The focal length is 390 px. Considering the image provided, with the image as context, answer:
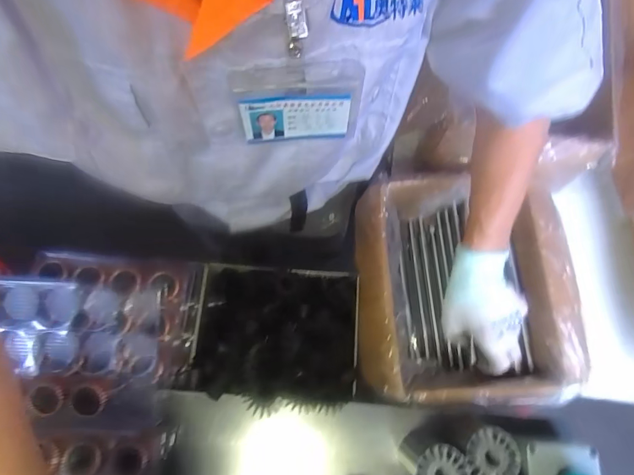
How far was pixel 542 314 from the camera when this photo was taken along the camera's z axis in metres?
0.500

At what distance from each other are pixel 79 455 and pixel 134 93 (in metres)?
0.357

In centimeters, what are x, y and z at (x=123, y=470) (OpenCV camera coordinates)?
(-19.8, 23.9, 40.3)

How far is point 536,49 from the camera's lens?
29.4 centimetres

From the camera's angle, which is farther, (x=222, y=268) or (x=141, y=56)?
(x=222, y=268)

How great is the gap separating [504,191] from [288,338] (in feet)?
0.979

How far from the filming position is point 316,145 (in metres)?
0.376

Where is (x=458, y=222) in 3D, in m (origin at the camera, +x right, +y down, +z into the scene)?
(0.213, -0.023, 0.592)

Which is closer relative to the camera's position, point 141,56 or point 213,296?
point 141,56

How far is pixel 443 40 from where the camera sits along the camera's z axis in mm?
326

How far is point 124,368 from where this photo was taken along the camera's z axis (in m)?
0.442

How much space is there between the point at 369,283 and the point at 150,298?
27.7 centimetres

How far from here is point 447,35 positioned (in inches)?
12.58

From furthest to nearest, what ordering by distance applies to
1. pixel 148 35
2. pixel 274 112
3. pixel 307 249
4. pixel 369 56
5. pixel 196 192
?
pixel 307 249 > pixel 196 192 > pixel 274 112 > pixel 369 56 > pixel 148 35

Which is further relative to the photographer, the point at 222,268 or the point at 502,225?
the point at 222,268

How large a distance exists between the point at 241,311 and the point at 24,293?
241 mm

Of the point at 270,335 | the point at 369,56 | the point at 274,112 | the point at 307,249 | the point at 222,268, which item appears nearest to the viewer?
the point at 369,56

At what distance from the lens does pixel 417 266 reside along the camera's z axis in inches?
24.46

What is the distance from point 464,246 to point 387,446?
25.1 cm

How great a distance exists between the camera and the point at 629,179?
24.01 inches

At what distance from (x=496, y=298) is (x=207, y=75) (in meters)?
0.387

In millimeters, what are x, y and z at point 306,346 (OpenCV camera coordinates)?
(-13, 132, 479)

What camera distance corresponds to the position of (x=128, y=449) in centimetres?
41.0
